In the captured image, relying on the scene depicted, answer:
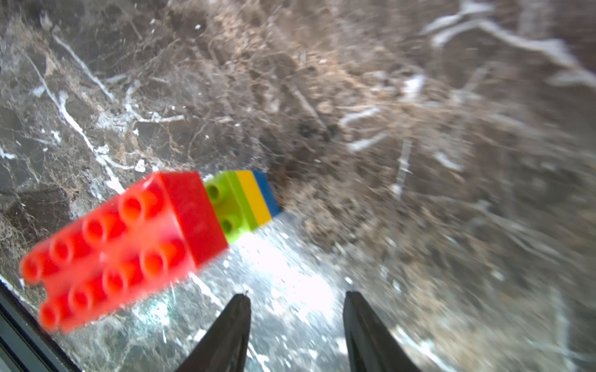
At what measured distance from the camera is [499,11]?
0.12 meters

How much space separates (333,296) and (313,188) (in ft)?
0.23

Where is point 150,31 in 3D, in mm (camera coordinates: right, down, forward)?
(-114, -111, 162)

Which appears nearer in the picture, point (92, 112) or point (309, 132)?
point (309, 132)

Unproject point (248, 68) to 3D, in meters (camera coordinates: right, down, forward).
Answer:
(-0.034, -0.077, 0.148)

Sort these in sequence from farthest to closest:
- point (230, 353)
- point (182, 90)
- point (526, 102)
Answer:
point (182, 90) → point (526, 102) → point (230, 353)

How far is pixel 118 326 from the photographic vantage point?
18.4 centimetres

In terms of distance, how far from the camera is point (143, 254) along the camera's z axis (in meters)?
0.06

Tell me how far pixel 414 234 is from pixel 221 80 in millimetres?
164

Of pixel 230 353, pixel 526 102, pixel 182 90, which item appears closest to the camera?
pixel 230 353

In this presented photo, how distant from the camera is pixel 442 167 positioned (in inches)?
4.97

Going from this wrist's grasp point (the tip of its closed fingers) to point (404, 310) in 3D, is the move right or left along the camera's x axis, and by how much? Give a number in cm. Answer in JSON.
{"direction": "right", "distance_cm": 6.8}

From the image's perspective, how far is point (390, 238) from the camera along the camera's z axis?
13.4 cm

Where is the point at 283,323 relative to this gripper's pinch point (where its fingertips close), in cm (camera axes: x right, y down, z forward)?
(-1.0, 4.3, 5.7)

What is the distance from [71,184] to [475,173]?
31.3cm

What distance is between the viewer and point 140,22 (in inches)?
6.42

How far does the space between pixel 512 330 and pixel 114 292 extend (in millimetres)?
200

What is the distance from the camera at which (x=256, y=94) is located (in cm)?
14.7

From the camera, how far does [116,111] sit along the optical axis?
172 mm

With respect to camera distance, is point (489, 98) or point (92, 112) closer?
point (489, 98)

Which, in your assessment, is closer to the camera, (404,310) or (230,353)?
(230,353)

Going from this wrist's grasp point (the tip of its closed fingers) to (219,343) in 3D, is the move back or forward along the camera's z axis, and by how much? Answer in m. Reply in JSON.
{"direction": "back", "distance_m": 0.029}

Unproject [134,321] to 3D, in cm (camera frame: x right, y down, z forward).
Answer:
(-14.0, 11.0, 18.0)

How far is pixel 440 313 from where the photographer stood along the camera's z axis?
130 mm

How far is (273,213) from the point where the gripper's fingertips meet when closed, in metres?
0.05

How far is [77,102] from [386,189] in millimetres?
260

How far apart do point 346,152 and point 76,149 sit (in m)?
0.23
